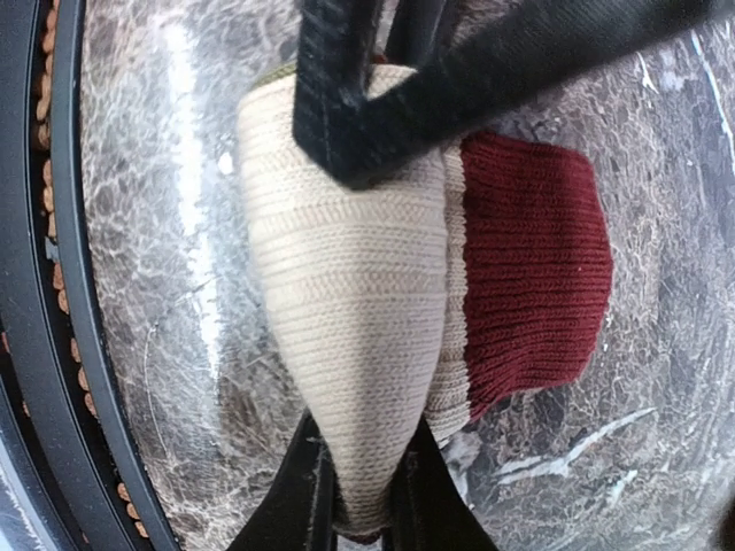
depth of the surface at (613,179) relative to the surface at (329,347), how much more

around 4.0 cm

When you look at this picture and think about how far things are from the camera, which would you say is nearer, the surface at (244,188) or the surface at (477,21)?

the surface at (244,188)

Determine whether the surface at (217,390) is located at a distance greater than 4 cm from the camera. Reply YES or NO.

YES

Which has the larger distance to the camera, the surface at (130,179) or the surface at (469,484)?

the surface at (469,484)

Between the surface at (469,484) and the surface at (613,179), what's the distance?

around 10.7 cm

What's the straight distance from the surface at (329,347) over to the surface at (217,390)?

around 5.2 cm

